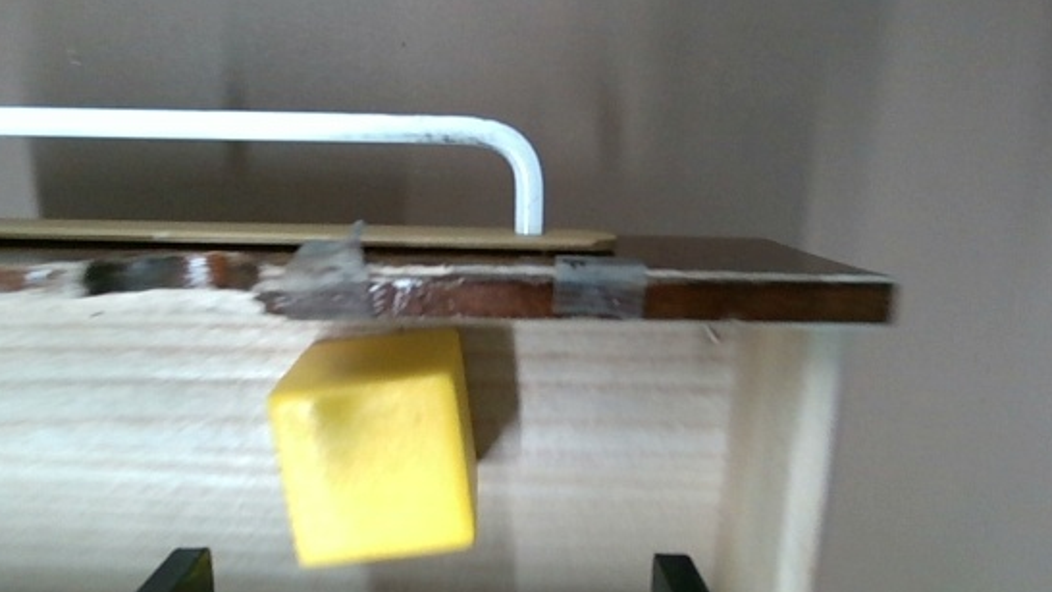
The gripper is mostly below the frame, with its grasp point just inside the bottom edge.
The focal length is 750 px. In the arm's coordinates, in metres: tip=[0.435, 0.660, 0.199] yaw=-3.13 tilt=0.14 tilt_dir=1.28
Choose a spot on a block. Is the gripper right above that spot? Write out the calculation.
Block: at (376, 446)
Where the gripper would land: (451, 495)
Gap right in the image ~ -0.019 m
Gap up in the image ~ 0.014 m
Image right, in the arm's axes = (cos(yaw), sin(yaw)) = (cos(-3.13), sin(-3.13)) = (-1.000, -0.012)
Image up, in the arm's axes = (-sin(yaw), cos(yaw)) = (0.012, -1.000)
Move = gap right * image right + gap up * image up = -0.019 * (-1.000, -0.012) + 0.014 * (0.012, -1.000) = (0.019, -0.014) m
Goal = tip + move = (0.435, 0.660) + (0.019, -0.014) = (0.454, 0.646) m
Distance to move = sqrt(0.019**2 + (-0.014)**2) = 0.024 m
Lined up (within 0.02 m)? 0.024 >= 0.02, so no
